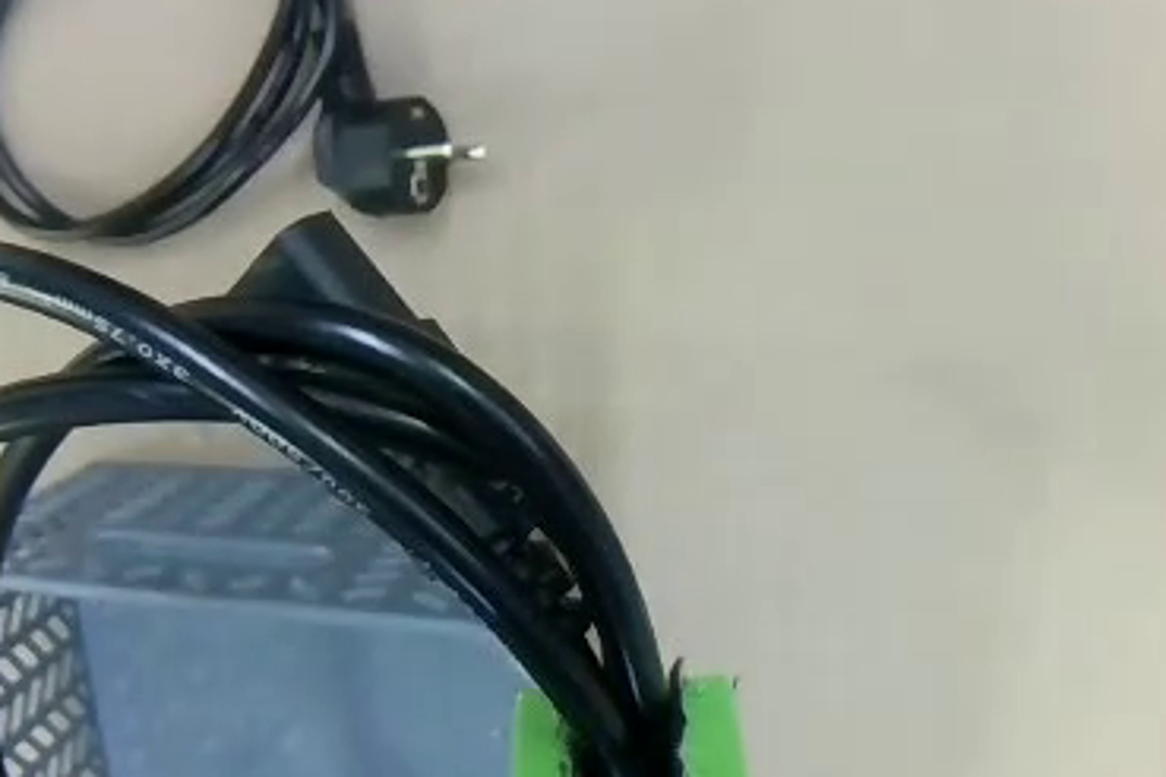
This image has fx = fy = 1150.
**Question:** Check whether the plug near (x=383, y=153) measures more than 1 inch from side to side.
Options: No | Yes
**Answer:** Yes

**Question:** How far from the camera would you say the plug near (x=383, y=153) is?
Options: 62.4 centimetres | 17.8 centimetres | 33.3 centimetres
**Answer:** 33.3 centimetres

